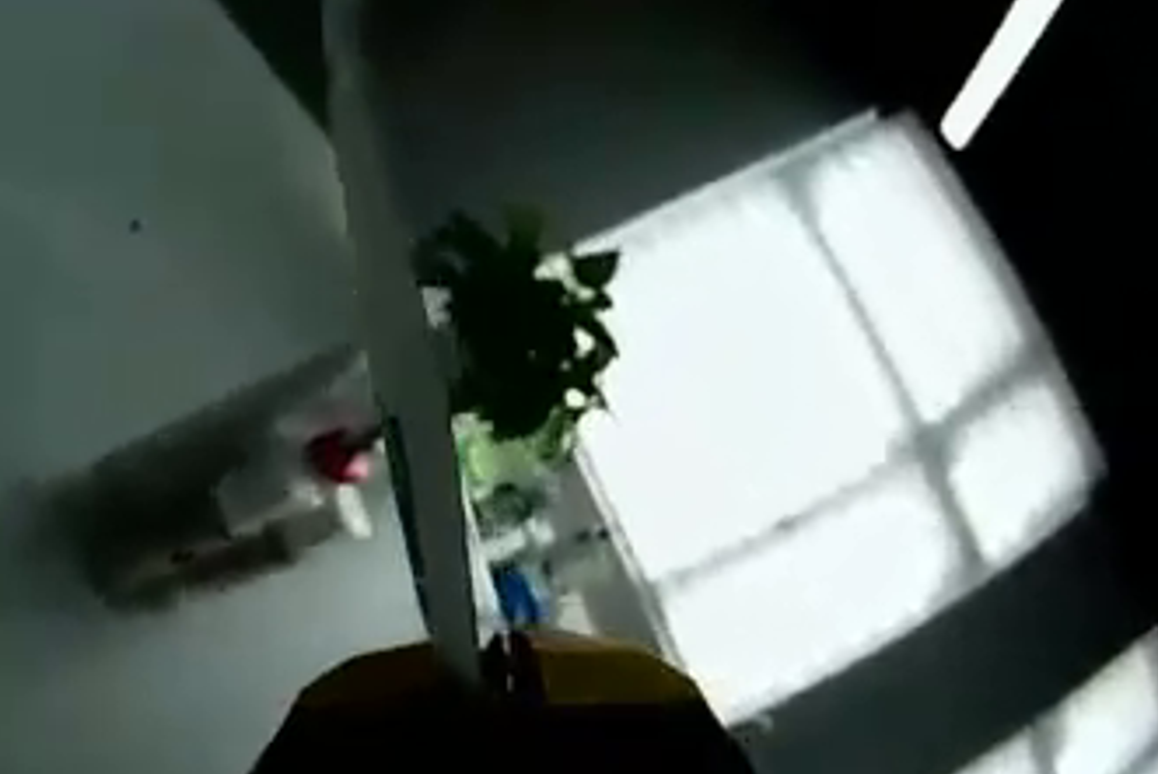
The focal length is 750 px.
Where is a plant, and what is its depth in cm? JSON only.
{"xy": [537, 348], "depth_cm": 109.4}
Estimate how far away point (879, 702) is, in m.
2.062
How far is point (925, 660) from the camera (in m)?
2.080
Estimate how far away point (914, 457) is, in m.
2.304
